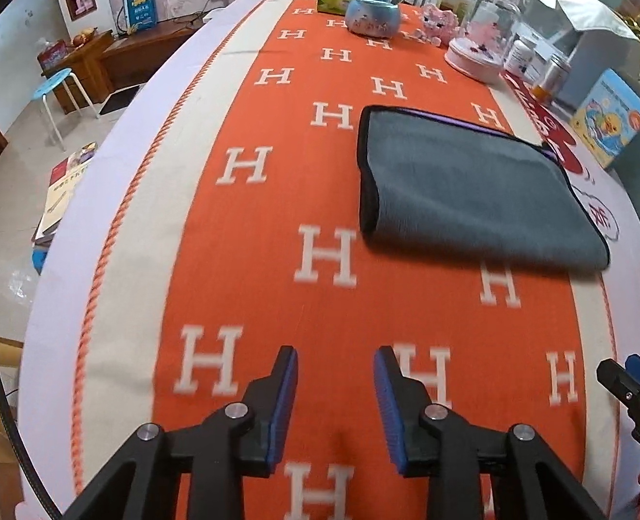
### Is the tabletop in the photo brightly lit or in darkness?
Brightly lit

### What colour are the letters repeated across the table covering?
The repeated letters are white.

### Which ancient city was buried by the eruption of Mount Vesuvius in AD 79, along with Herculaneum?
Pompeii

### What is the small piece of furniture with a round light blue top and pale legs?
A stool

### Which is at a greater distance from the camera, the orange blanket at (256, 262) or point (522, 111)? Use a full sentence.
Of the pair the orange blanket at (256, 262) and point (522, 111), the one farther out is point (522, 111).

